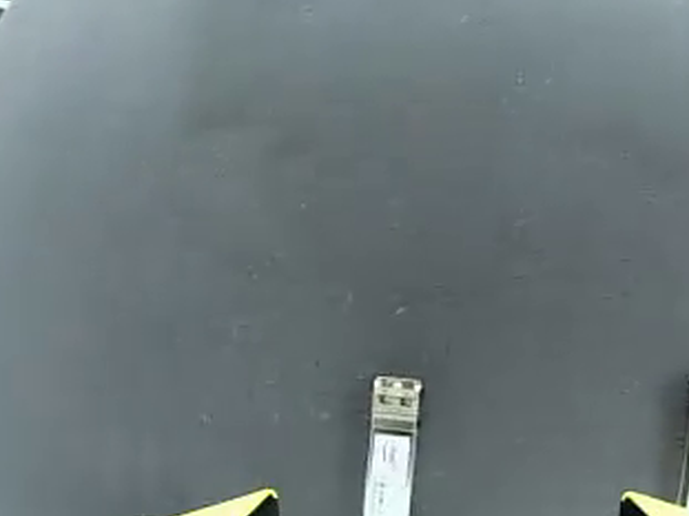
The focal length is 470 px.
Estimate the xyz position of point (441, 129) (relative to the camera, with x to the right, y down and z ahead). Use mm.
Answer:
(34, -48, 165)

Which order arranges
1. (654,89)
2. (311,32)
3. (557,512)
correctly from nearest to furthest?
(557,512) < (654,89) < (311,32)

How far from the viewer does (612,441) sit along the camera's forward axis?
0.403ft

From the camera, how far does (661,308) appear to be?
13.1 cm

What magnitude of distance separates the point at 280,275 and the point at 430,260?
0.052 m

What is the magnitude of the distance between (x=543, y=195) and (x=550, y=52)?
2.69 inches

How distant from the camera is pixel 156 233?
0.179m

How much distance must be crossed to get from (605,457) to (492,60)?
155 mm

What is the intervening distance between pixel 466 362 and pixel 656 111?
12.7cm

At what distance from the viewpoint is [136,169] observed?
19.2cm

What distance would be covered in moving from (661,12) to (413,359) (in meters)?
0.199

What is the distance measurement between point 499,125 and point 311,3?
110mm

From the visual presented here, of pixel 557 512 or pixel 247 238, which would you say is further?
pixel 247 238

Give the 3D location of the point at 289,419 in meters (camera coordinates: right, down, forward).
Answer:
(-0.020, 0.053, 0.148)

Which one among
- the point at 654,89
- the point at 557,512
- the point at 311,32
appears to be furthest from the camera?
the point at 311,32

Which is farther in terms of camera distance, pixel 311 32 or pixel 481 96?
pixel 311 32

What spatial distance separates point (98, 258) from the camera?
0.184 m

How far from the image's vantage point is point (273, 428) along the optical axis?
0.487 feet

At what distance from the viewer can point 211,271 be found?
16.9 cm

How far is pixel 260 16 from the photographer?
20.2cm

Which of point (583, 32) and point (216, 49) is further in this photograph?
point (216, 49)

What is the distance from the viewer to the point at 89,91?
0.218 m

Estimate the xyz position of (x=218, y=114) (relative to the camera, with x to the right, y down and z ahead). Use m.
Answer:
(-0.056, -0.062, 0.189)
